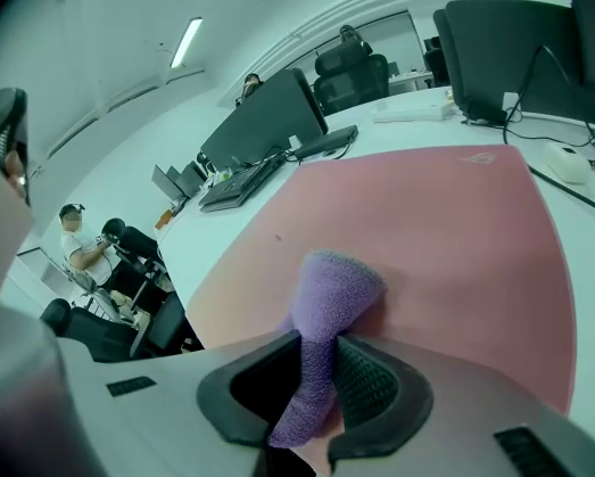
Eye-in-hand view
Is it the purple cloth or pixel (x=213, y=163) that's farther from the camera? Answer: Pixel (x=213, y=163).
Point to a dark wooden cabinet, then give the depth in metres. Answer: I can't answer that: there isn't a dark wooden cabinet in the photo.
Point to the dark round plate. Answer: I can't spot any dark round plate.
